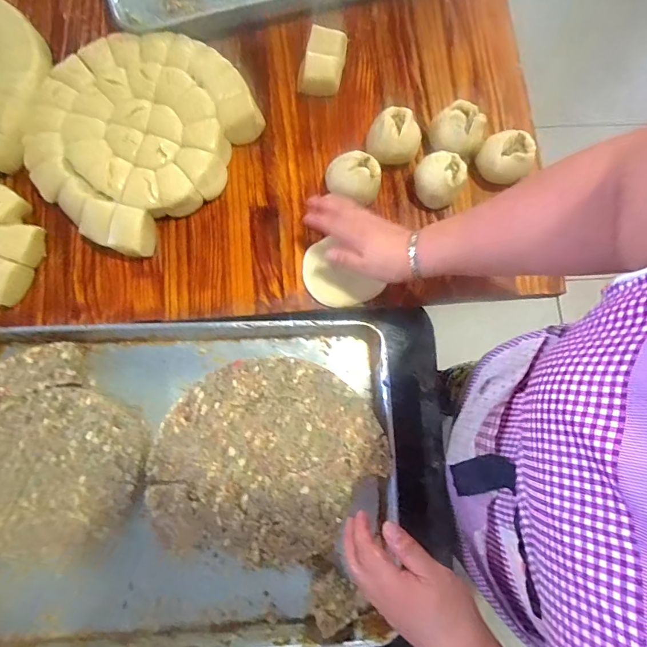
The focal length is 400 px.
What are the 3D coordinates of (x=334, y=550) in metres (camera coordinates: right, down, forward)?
(0.014, 0.311, 0.547)

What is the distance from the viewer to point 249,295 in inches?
22.15

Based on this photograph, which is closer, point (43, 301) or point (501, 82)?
point (43, 301)

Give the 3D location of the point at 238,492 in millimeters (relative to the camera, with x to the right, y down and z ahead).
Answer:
(-107, 213, 502)

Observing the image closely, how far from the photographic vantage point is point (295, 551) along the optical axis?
49.7 centimetres

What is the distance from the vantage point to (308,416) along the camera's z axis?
52.1 centimetres

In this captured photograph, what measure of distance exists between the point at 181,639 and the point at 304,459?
263mm

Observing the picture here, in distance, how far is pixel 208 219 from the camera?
0.583m

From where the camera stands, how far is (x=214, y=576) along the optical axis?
0.536 metres

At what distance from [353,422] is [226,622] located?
1.006 ft

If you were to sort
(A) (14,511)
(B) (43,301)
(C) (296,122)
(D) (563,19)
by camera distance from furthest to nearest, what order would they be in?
(D) (563,19) > (C) (296,122) > (B) (43,301) > (A) (14,511)

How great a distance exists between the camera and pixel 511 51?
681mm

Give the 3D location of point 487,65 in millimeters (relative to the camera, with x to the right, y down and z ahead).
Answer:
(274, -432, 669)

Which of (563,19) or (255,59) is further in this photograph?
(563,19)

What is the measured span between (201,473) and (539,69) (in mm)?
2014

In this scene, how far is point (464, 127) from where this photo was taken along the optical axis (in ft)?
1.857

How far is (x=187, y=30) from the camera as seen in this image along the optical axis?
0.591 m

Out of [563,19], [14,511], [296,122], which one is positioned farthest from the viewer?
[563,19]

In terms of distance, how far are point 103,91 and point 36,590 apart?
0.687 m

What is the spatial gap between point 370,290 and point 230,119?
1.033 ft

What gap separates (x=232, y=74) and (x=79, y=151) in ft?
0.786

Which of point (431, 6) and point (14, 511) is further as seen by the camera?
point (431, 6)

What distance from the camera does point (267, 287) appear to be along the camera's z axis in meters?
0.567
